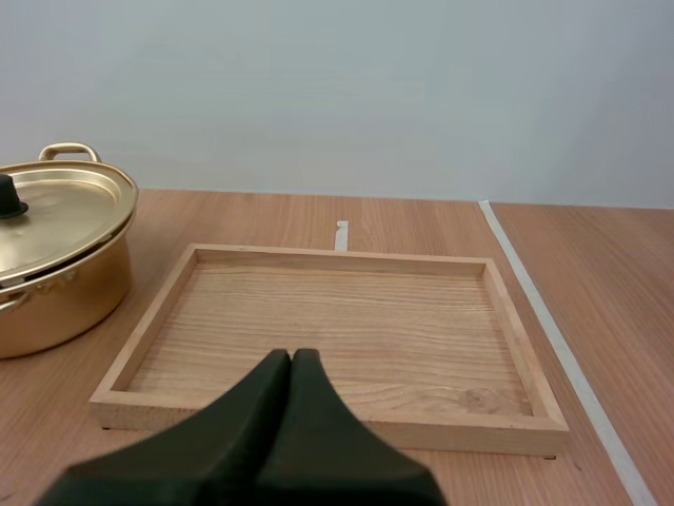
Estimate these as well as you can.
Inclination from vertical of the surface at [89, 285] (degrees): 14
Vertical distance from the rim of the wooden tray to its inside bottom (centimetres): 1.6
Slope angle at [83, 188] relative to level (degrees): 5
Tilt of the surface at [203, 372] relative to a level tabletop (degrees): 0
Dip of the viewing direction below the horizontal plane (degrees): 35
